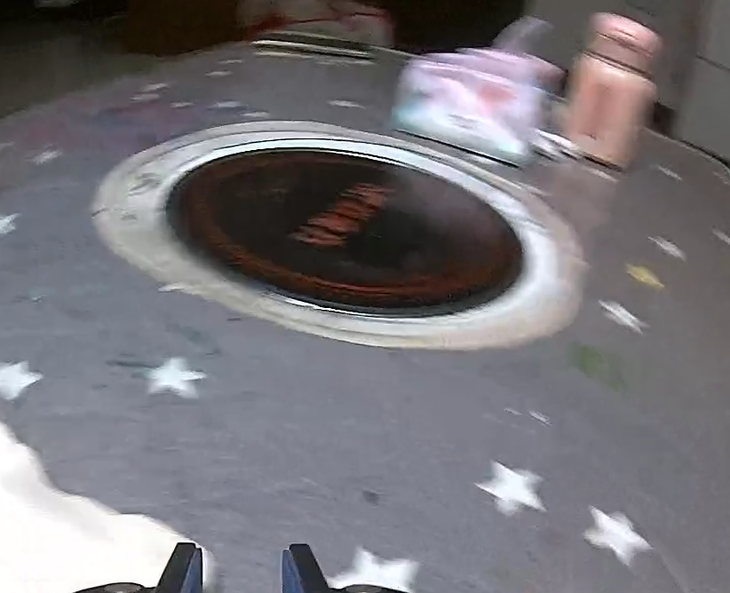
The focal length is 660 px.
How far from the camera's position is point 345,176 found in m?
0.485

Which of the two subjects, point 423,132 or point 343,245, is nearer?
point 343,245

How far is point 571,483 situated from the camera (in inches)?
9.85

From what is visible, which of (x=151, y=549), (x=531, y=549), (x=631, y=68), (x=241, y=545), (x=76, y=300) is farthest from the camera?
(x=631, y=68)

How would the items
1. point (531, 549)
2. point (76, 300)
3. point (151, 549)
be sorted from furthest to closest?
point (76, 300) → point (531, 549) → point (151, 549)

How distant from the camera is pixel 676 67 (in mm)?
3948

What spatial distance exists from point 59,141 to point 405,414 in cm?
37.0

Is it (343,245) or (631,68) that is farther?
(631,68)

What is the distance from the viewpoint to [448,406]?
27.6 cm

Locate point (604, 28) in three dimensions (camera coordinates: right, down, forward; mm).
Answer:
(246, -270, 592)

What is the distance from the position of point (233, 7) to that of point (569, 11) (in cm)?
226.3

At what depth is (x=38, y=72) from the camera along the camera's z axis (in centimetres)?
311.3

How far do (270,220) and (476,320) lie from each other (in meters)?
0.144

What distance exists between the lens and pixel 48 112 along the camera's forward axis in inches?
21.25

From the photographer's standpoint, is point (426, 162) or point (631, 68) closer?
point (426, 162)

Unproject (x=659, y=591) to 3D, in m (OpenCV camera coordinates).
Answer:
(0.114, 0.102, 0.210)

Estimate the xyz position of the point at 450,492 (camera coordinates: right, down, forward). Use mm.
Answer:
(33, 70, 234)

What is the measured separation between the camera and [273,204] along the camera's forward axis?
424mm

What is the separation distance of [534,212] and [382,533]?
0.333m

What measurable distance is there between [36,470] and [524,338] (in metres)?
0.239

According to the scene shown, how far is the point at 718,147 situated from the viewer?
377.7 centimetres

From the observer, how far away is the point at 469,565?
207mm

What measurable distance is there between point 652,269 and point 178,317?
0.332 metres
